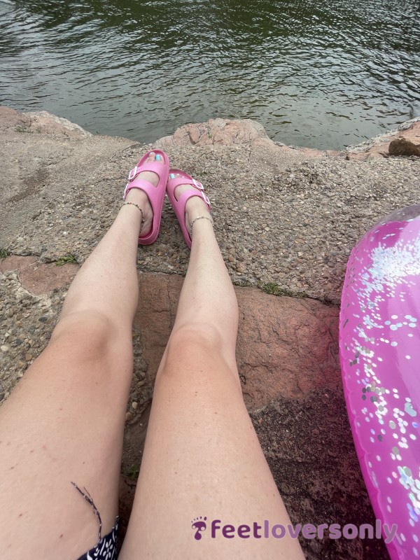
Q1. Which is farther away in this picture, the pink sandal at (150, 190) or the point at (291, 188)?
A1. the point at (291, 188)

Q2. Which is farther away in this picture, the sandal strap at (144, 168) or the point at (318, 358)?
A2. the sandal strap at (144, 168)

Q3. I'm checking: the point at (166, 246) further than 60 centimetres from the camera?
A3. yes

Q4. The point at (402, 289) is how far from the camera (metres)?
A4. about 0.661 metres

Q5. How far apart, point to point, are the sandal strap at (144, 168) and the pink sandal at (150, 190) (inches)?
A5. about 4.2 inches

